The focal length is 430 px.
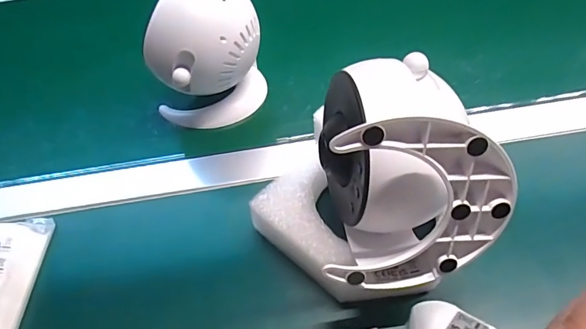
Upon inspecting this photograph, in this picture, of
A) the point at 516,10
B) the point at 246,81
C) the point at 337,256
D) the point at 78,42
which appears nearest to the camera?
the point at 337,256

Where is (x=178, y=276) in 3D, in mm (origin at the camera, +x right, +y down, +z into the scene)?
(-92, 91, 351)

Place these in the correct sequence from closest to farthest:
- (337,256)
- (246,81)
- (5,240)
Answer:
(337,256), (5,240), (246,81)

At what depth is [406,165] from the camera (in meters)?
0.24

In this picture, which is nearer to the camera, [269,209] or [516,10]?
[269,209]

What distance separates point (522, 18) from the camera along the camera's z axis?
1393 millimetres

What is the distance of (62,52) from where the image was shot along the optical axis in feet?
3.35

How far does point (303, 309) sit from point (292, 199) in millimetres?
82

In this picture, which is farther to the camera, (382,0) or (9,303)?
(382,0)

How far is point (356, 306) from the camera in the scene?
0.31 meters

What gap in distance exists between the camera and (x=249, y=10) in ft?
1.34

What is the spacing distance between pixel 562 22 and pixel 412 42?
452 millimetres

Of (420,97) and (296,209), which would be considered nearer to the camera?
(420,97)

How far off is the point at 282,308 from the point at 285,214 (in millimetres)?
71

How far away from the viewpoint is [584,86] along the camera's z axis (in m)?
1.38

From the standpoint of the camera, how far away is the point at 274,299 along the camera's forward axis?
328 millimetres

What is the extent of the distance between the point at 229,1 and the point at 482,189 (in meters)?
0.27

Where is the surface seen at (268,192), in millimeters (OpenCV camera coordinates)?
(-19, 22, 337)

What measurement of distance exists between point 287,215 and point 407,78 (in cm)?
13.1

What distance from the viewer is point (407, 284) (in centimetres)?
27.2

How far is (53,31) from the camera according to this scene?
3.248ft

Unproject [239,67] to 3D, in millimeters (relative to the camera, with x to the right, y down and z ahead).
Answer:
(-50, -91, 406)

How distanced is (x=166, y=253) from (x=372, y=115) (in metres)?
0.22
